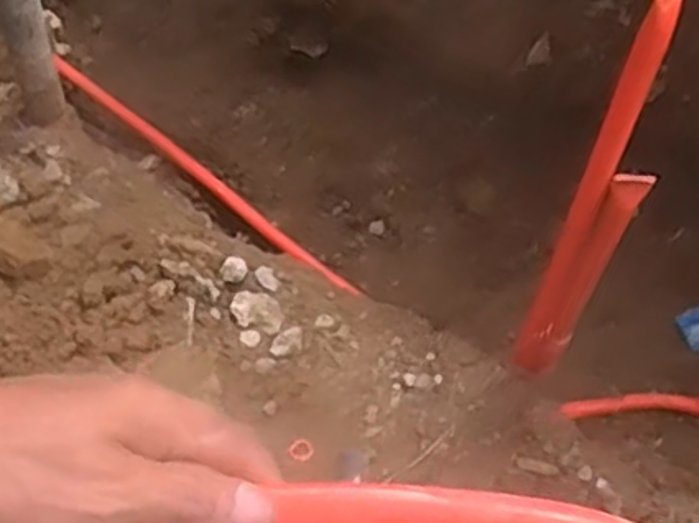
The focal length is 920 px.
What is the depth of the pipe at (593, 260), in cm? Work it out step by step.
Opposite edges: (630, 173), (523, 368)
True size ~ 19.5 cm
Apparent size = sqrt((630 - 523)**2 + (368 - 173)**2) = 222 px
Distance = focal length * true size / apparent size = 920 * 19.5 / 222 = 80.8 cm
